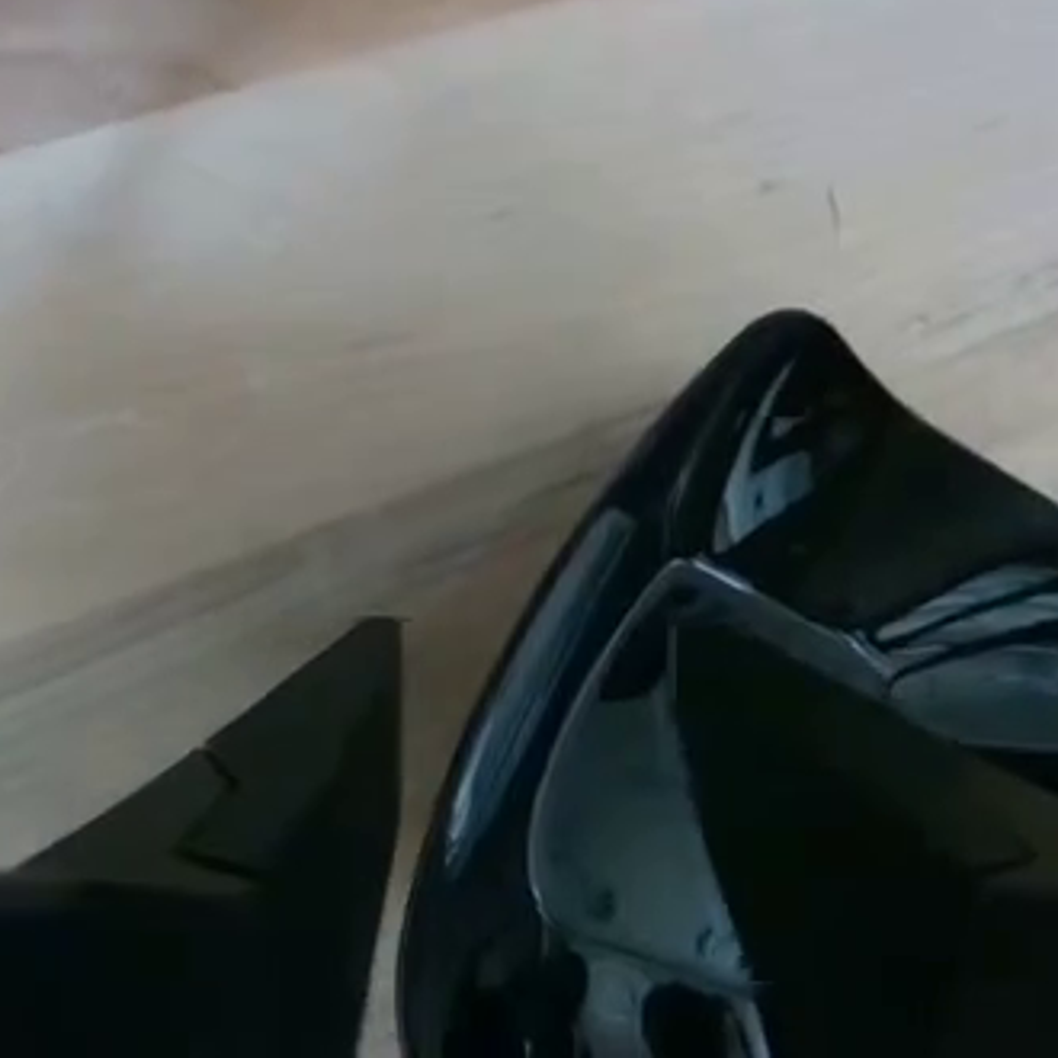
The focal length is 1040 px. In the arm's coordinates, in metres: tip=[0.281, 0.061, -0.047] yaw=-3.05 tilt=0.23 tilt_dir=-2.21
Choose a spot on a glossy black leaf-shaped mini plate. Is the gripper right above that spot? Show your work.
Glossy black leaf-shaped mini plate: pixel (831, 549)
Where the gripper would land: (548, 672)
Error right in the picture ≈ 0.024 m
Error up in the picture ≈ 0.016 m
Picture right, in the arm's axes = (cos(yaw), sin(yaw)) = (cos(-3.05), sin(-3.05)) = (-0.996, -0.091)
Picture up, in the arm's axes = (-sin(yaw), cos(yaw)) = (0.091, -0.996)
Move = error right · picture right + error up · picture up = 0.024 · (-0.996, -0.091) + 0.016 · (0.091, -0.996) = (-0.022, -0.018) m
Goal = tip + move = (0.281, 0.061) + (-0.022, -0.018) = (0.259, 0.043) m
Distance to move = √((-0.022)² + (-0.018)²) = 0.028 m
Lined up (within 0.02 m)? 0.028 ≥ 0.02, so no
